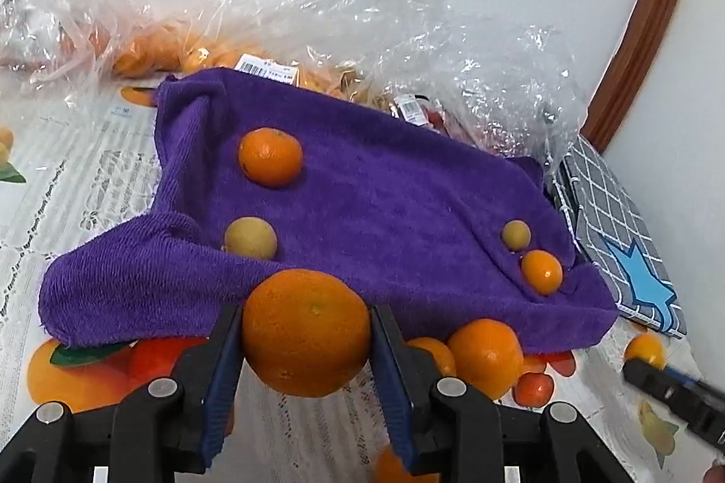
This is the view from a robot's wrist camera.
real distance the yellowish round fruit at (250, 237) to the large orange at (305, 333) (cm) ... 9
true width of the large orange at (305, 333) (cm) ... 4
the small orange at (269, 156) vs the purple towel at (374, 208) nearer camera ... small orange
far object the yellowish round fruit at (250, 237) vs the large orange at (305, 333) ... yellowish round fruit
